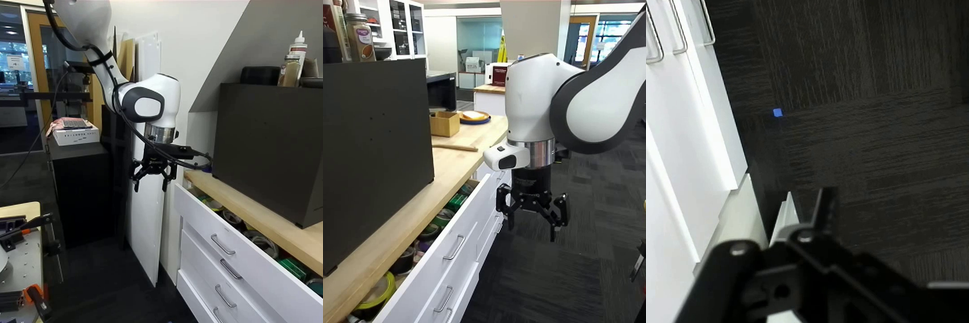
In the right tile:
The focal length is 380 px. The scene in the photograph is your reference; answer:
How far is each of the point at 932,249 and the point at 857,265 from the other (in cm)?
129.1

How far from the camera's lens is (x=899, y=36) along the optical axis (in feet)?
3.421

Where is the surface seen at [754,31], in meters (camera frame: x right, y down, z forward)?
(-0.139, -0.351, 1.055)

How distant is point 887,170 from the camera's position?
1.183m

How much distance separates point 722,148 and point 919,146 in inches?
23.57

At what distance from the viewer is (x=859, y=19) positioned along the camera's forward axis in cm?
103.4

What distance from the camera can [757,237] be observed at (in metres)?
1.084

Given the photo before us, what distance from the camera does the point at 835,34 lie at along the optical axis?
105.0cm

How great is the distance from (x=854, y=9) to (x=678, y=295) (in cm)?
84.5

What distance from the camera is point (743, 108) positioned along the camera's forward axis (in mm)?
1129

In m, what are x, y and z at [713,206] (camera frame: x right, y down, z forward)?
(-0.185, 0.091, 0.807)

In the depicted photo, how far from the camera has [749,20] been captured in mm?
1047

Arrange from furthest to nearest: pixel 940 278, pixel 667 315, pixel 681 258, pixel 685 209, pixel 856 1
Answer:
pixel 940 278 → pixel 856 1 → pixel 685 209 → pixel 681 258 → pixel 667 315

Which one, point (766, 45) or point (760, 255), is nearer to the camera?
point (760, 255)

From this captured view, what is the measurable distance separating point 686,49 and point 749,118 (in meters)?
0.388

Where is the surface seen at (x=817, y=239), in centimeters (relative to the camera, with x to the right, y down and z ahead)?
(0.3, 2.4, 11.5)

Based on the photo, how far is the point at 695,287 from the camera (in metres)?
0.098

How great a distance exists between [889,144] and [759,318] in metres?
1.077

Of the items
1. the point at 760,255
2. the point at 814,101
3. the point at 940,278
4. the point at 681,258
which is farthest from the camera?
the point at 940,278

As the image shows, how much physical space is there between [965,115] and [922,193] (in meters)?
0.292

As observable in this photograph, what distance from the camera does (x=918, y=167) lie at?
1174mm

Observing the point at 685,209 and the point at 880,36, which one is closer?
the point at 685,209

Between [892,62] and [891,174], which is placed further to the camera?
[891,174]
